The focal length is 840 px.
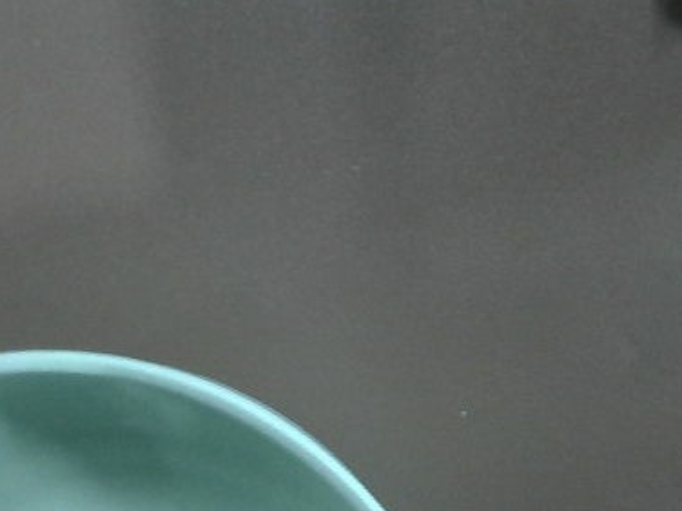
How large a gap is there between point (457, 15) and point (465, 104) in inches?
0.74

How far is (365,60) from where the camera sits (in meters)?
0.181

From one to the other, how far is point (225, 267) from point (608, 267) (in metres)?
0.082

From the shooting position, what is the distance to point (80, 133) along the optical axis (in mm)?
184

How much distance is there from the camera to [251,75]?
182 mm

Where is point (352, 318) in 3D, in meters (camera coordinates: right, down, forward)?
(0.003, 0.014, 0.183)

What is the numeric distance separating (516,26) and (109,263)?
10.2 cm

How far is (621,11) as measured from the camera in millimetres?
179

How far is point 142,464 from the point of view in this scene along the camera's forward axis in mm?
179

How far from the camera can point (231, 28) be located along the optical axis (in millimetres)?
182

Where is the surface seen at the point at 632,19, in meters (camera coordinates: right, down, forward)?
(0.061, -0.050, 0.179)

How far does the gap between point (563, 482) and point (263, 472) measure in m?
0.065

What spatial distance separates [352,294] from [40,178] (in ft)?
0.242

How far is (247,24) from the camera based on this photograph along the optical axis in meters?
0.182

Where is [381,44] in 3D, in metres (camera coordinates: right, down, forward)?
(0.009, -0.045, 0.181)

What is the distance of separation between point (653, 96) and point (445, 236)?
0.172ft

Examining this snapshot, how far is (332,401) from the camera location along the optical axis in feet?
0.602

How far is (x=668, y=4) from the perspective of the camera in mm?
179
